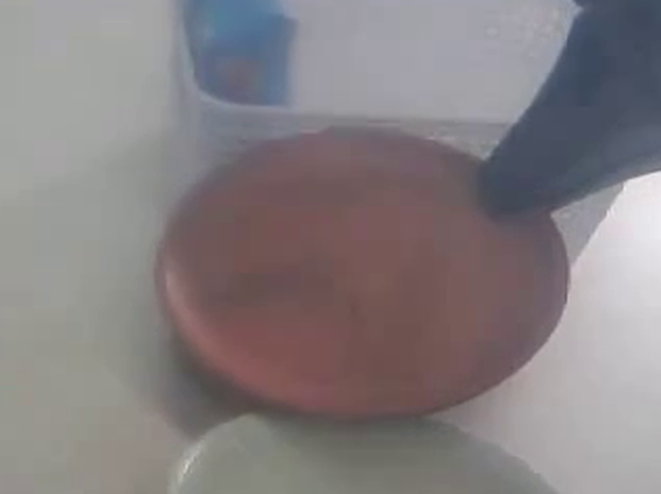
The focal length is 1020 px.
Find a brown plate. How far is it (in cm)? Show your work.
Position in the image: (340, 280)
Endpoints: (157, 274), (568, 274)
Apparent span = 568 - 157 = 411 px
Real span ≈ 15.6 cm
Distance from the camera = focal length * real span / apparent span = 1020 * 15.6 / 411 = 38.7 cm
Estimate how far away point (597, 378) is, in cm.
46.5
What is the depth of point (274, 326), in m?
0.412
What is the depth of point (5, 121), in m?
0.560
